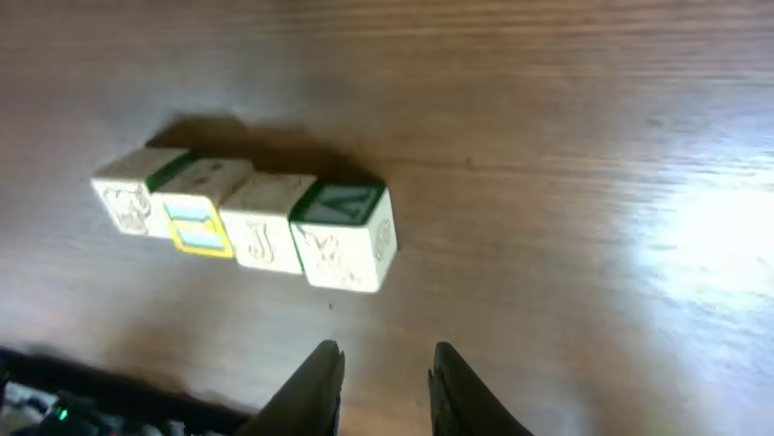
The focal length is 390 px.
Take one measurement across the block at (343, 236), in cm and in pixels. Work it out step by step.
Real size ≈ 4.0 cm
Edge pixels: (339, 288), (347, 186)
Size in the image = √((347 - 339)² + (288 - 186)²) = 102 px
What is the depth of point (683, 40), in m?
0.102
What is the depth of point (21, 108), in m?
0.195
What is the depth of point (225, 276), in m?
0.223
